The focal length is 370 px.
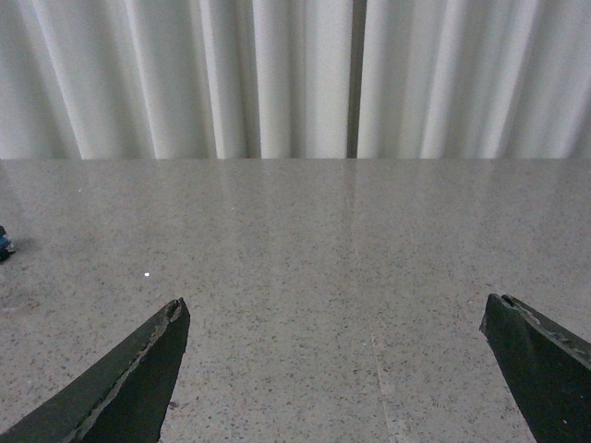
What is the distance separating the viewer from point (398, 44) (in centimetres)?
59.4

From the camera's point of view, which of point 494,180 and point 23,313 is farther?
point 494,180

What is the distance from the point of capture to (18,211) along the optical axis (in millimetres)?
496

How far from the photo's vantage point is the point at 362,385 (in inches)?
10.30

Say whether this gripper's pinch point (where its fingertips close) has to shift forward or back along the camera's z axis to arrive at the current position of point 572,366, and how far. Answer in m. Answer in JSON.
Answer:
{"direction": "back", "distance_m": 0.028}

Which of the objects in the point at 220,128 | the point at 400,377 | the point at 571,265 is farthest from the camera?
the point at 220,128

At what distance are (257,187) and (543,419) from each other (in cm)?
49.9

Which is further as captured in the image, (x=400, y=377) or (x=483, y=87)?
(x=483, y=87)

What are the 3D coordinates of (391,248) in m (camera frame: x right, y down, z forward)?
(0.107, 0.026, 0.412)

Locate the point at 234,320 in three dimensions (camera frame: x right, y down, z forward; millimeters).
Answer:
(-53, 82, 317)

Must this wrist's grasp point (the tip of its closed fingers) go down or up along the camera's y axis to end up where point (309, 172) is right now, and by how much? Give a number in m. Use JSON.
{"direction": "up", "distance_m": 0.111}

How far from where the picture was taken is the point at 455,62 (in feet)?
1.94

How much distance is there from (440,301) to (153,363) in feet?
1.01

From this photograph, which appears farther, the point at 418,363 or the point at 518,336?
the point at 418,363

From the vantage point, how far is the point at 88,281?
364 mm

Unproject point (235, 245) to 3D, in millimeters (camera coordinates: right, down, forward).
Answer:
(-69, 22, 420)

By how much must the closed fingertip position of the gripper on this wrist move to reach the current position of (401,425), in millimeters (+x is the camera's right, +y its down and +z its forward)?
(60, 107, 136)

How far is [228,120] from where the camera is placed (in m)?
0.66

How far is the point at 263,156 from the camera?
69.2cm

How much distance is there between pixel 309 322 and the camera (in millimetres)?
315

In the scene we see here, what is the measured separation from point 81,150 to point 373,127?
54.3 centimetres

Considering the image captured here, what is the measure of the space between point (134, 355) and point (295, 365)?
220 mm

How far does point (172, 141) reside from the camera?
2.241 feet

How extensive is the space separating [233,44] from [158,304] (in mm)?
457

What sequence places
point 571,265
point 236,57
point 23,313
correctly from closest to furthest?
point 23,313, point 571,265, point 236,57

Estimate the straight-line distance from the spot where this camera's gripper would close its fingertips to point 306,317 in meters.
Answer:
0.23

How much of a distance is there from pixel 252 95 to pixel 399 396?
0.55 meters
